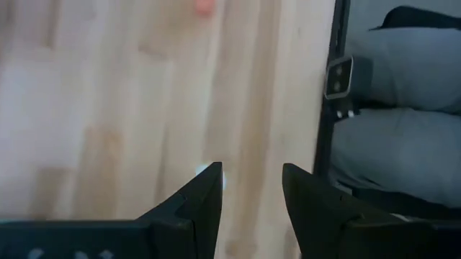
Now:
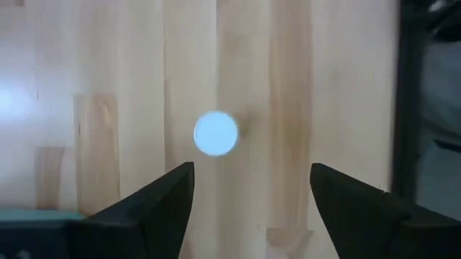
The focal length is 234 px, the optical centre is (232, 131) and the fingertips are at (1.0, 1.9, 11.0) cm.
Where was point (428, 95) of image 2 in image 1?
[334, 148]
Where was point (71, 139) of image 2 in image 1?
[76, 163]
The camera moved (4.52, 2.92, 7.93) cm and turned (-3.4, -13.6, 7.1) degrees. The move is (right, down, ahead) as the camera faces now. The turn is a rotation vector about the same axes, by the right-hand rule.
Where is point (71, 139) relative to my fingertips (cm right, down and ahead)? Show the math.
In image 1: (76, 163)
Lens distortion: small
Without the rotation = (76, 163) rotated by (3.4, 13.6, -7.1) degrees = (151, 160)
Shift in x = 151 - 71 = 80 px
Pixels from centre = 151 - 232 = -81 px
Depth = (focal length * move right - pixels from centre * move ahead) / shift = (234 * 4.52 - (-81) * 7.93) / 80 = (1057.68 - (-642.33)) / 80 = 1700.01 / 80 = 21.3 cm
Right of the camera ~ -14.9 cm
Down from the camera ~ 0.8 cm
Offset = (right, down, depth) - fingertips = (-14.9, 0.8, 21.3) - (1.0, 1.9, 11.0) = (-15.9, -1.1, 10.3) cm
If I closed now, would that point be between the fingertips? no
